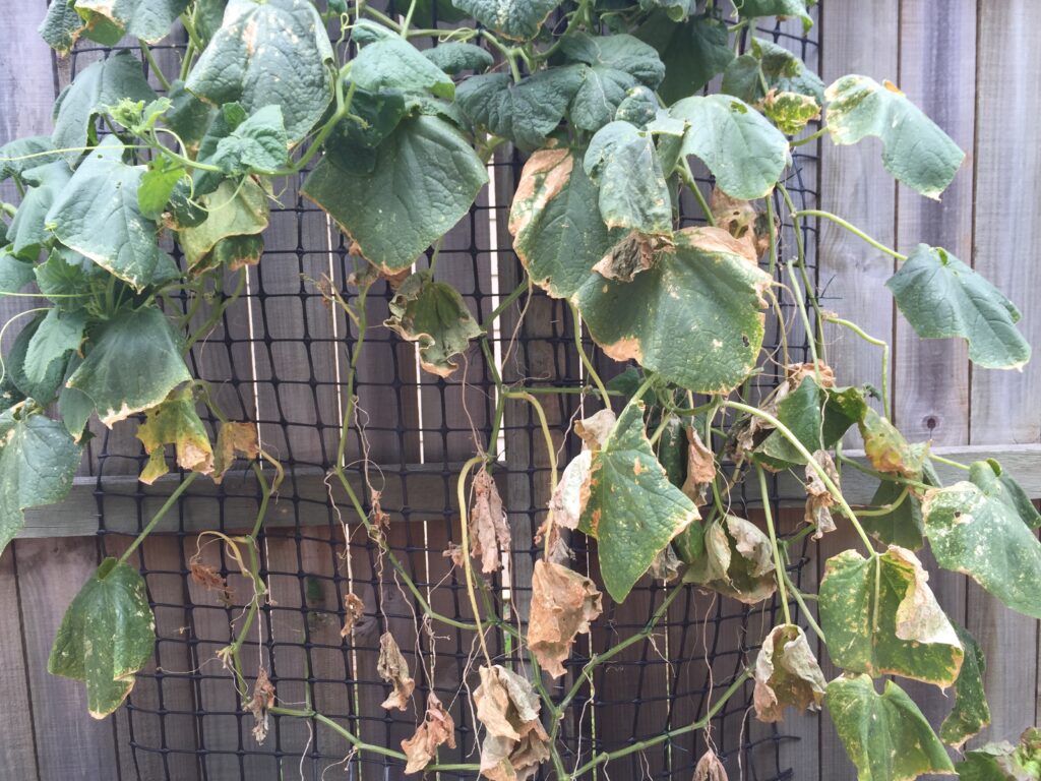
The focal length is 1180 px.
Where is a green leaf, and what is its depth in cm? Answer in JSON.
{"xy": [631, 504], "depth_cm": 95.4}
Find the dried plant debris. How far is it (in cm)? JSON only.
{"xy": [559, 612], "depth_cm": 103.7}
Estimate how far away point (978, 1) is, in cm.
138.9
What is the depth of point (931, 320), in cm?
113.6
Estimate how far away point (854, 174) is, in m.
1.390
